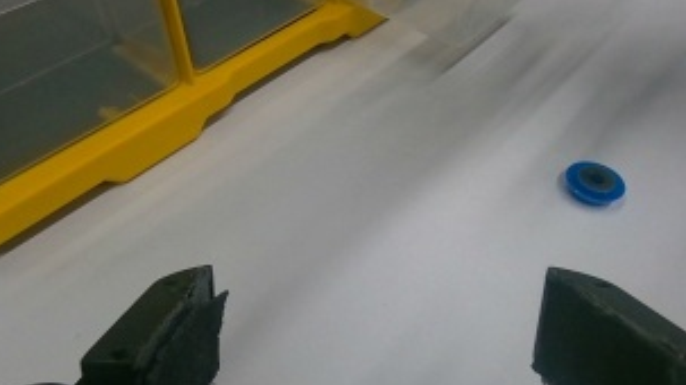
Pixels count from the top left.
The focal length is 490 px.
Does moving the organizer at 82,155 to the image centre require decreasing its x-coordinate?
no
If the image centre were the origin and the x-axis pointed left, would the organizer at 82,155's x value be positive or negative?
positive
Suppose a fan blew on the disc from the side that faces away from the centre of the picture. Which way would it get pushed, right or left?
left
